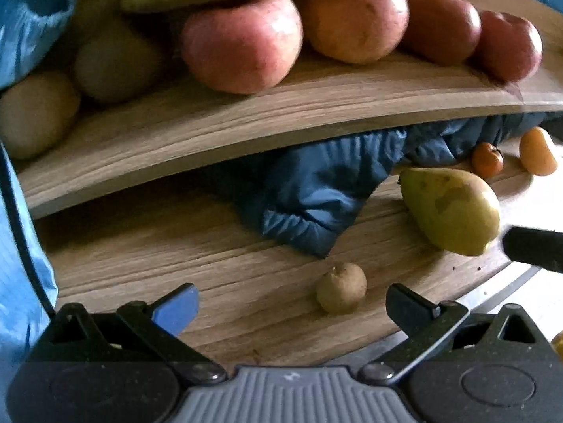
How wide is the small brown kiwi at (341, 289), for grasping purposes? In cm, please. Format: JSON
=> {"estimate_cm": 3.0}
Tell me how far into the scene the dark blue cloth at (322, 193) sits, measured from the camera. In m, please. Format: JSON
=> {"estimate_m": 0.171}
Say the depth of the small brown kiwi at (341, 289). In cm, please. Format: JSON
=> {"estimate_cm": 14.6}
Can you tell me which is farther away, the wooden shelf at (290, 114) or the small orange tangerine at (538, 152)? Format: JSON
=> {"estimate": "small orange tangerine"}
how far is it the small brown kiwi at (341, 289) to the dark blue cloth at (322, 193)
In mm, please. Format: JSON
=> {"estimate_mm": 57}
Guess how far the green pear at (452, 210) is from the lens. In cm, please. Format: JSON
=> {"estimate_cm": 14.9}
